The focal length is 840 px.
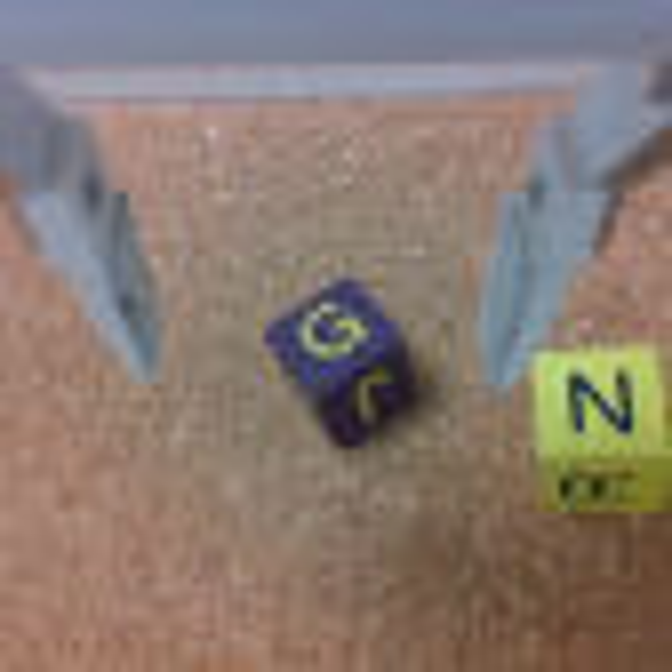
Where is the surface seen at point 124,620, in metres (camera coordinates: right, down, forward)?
(-0.069, 0.089, 0.265)

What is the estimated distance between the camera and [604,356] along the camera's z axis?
0.246m

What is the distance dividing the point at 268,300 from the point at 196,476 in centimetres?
7.6

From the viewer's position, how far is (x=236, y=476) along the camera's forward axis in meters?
0.286

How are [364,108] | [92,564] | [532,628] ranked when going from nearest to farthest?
[532,628] < [92,564] < [364,108]

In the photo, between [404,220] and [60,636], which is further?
[404,220]

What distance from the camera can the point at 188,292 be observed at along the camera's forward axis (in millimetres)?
338

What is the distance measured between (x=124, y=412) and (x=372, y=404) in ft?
0.320

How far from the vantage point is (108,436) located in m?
0.306

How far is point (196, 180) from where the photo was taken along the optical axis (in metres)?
0.375

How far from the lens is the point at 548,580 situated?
0.248 m

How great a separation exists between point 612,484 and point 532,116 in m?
0.173

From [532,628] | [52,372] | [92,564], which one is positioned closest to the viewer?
[532,628]

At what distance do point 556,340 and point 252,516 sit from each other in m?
0.120

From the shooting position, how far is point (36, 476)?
30.2 cm

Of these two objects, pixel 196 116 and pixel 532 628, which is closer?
pixel 532 628

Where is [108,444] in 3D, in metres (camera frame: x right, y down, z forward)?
(-0.085, 0.039, 0.304)

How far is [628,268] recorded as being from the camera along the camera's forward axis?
301mm

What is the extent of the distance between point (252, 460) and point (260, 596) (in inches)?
1.85

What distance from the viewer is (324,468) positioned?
0.922ft

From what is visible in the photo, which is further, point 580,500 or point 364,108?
point 364,108

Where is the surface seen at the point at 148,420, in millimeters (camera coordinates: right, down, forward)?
(-71, 30, 306)

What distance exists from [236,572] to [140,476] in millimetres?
52
